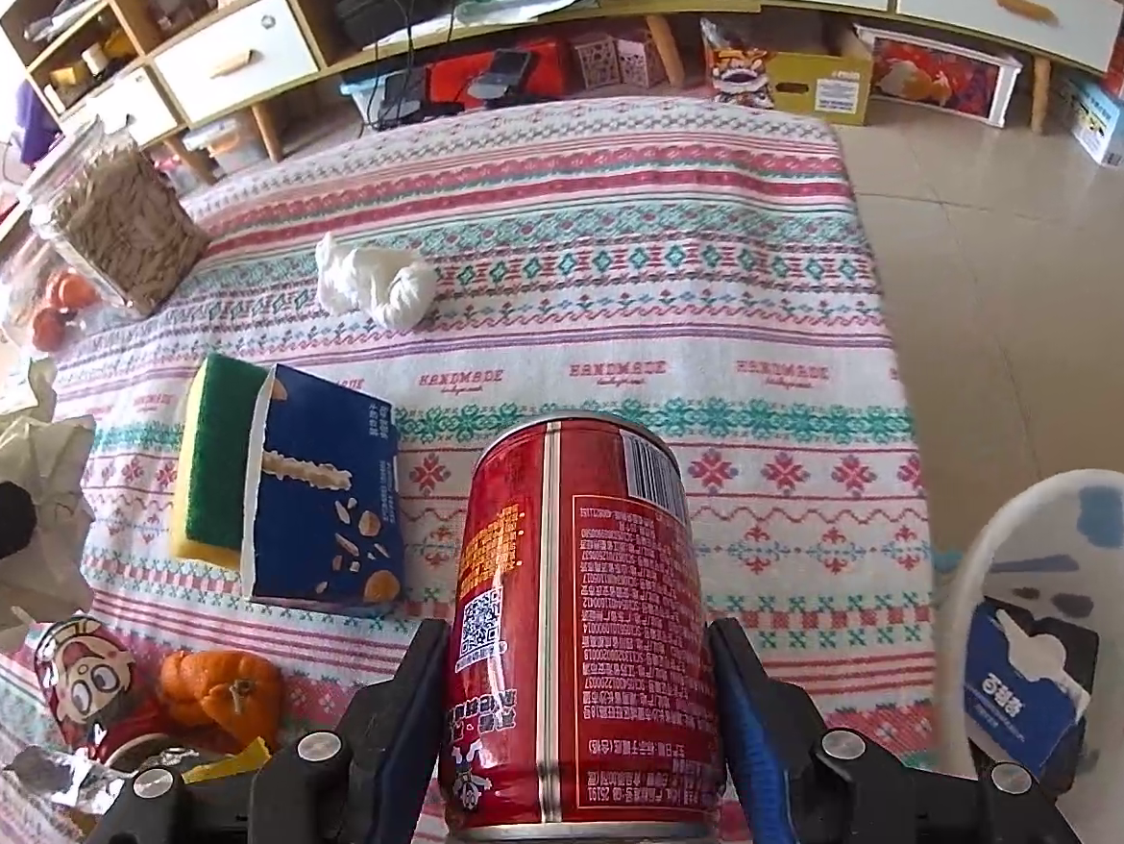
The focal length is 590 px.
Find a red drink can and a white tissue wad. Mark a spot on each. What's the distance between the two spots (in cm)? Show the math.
Red drink can: pixel (579, 624), depth: about 9.0 cm
White tissue wad: pixel (378, 287), depth: about 25.6 cm
Gap across the image: about 14.9 cm
Depth gap = 25.6 - 9.0 = 16.6 cm
Straight-line distance = sqrt(gap across the image^2 + depth gap^2) = sqrt(14.9^2 + 16.6^2) = 22.3 cm
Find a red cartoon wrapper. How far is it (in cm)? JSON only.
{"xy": [94, 691], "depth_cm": 16.6}
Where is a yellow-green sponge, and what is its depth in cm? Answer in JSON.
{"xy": [219, 470], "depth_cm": 18.7}
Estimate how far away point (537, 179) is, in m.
0.31
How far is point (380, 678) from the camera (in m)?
0.20
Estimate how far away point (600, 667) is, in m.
0.09
